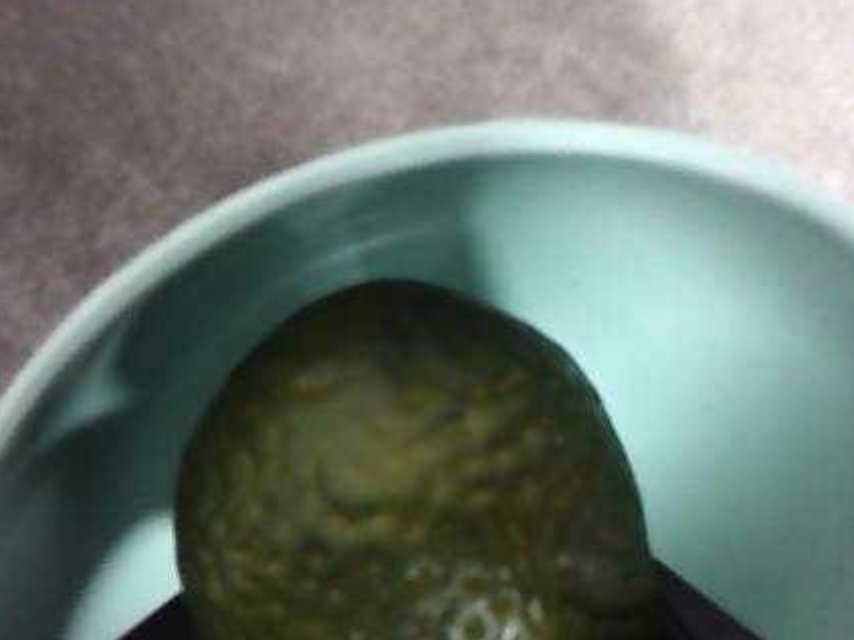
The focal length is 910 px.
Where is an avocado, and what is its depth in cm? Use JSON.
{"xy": [416, 564], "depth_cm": 8.5}
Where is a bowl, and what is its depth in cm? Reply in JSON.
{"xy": [780, 372], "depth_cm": 15.3}
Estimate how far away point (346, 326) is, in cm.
9.8
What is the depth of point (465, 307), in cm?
10.2
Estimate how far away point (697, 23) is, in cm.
13.5
